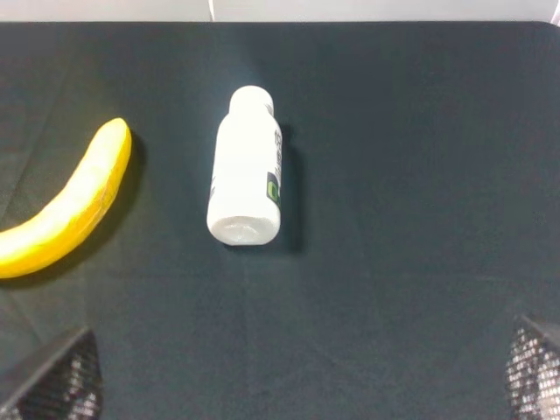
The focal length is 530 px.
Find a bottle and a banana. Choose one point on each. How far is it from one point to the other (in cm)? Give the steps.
Bottle: at (243, 203), depth: about 40.9 cm
Banana: at (31, 245), depth: about 41.1 cm
Offset in the image plane: about 16.5 cm
Depth offset = 41.1 - 40.9 = 0.2 cm
Total distance = sqrt(offset in the image plane^2 + depth offset^2) = sqrt(16.5^2 + 0.2^2) = 16.5 cm
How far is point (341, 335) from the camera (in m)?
0.398
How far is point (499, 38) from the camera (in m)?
0.653
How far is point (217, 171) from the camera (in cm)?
44.1
